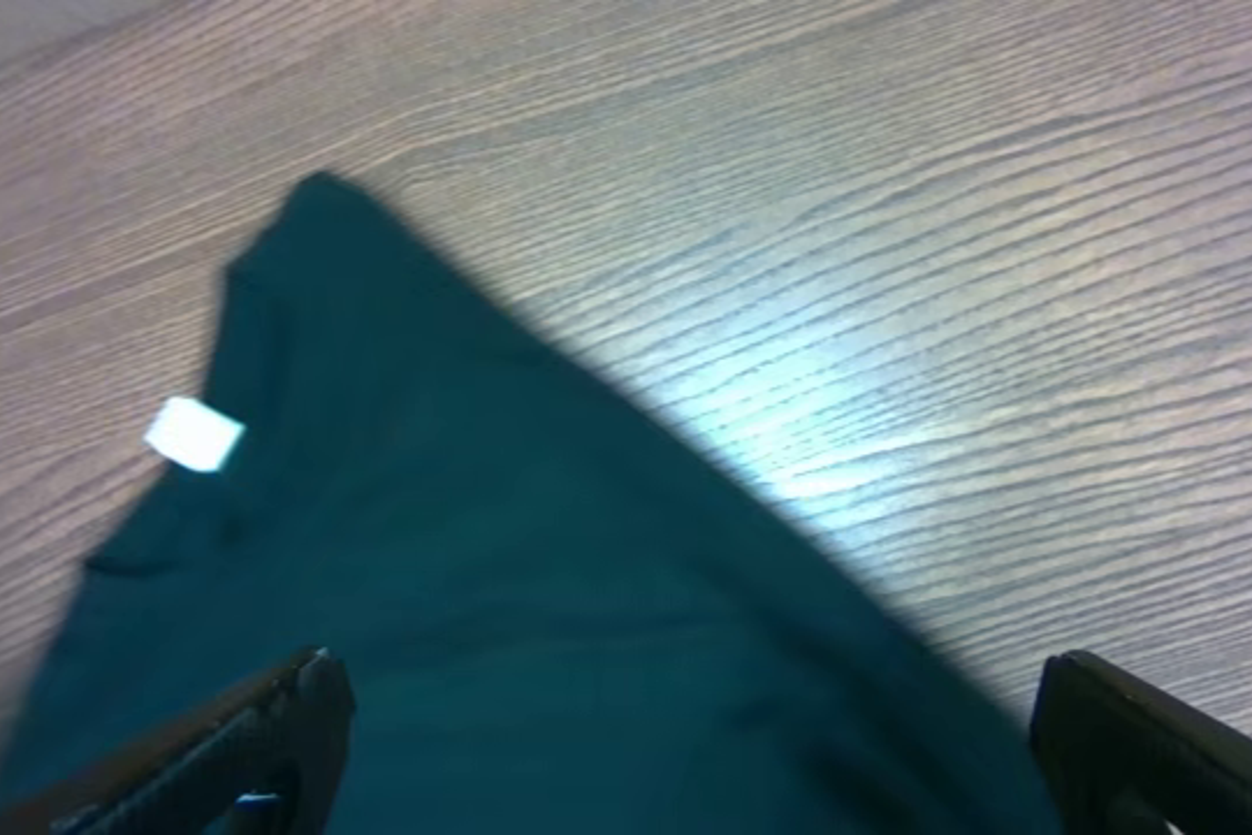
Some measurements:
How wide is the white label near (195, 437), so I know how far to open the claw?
about 33 mm
